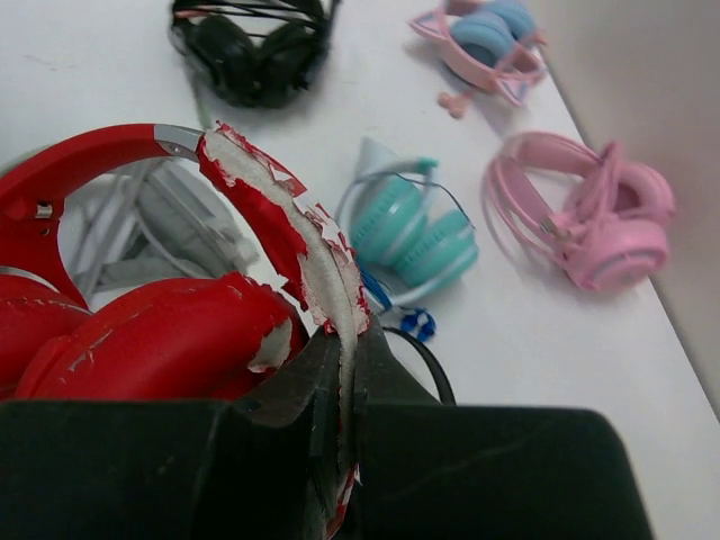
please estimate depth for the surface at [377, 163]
About 438 mm.
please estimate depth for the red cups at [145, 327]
About 106 mm.
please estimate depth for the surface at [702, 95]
About 475 mm.
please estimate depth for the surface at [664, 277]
About 561 mm.
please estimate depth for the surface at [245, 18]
About 463 mm.
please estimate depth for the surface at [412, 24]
About 540 mm.
